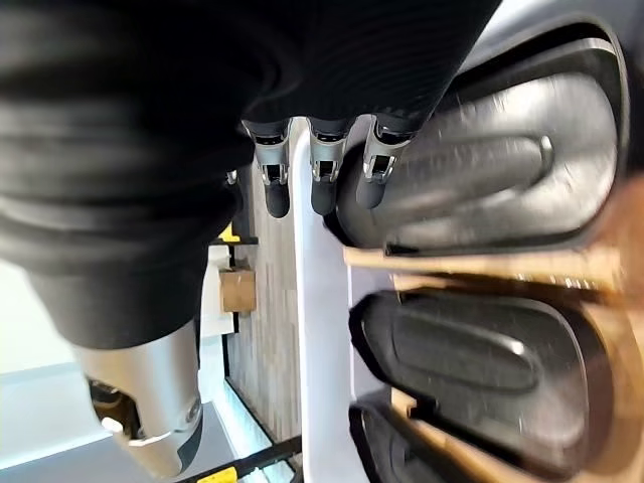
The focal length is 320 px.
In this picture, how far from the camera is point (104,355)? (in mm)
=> about 61 mm
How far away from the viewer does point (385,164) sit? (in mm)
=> about 146 mm
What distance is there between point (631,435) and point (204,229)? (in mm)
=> about 228 mm
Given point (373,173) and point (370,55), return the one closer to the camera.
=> point (370,55)
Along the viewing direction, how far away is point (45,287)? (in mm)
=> about 53 mm
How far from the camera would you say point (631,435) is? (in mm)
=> about 156 mm
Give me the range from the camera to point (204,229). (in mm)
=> about 60 mm
